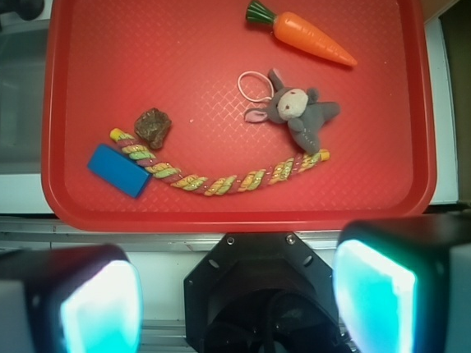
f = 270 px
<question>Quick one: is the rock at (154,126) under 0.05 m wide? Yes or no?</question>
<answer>yes</answer>
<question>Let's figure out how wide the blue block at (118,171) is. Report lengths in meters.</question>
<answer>0.031</answer>
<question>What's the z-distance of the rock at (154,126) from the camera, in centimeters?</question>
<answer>25.9</answer>
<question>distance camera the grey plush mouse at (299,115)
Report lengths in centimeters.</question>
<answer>25.4</answer>
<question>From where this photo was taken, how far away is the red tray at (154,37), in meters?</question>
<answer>0.291</answer>
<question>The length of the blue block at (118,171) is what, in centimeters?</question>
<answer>6.3</answer>
